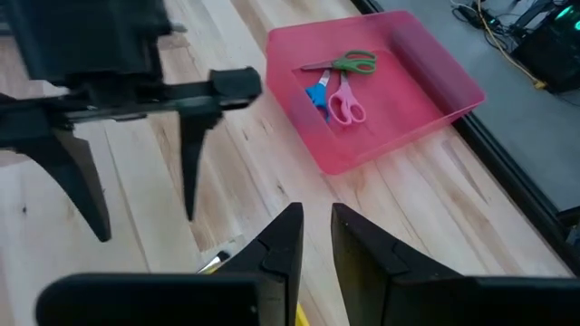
the fingertips are the origin. camera axes are x forward, y left, z up. where is the scissors, in cm? Answer: [29.9, -6.4, 11.7]
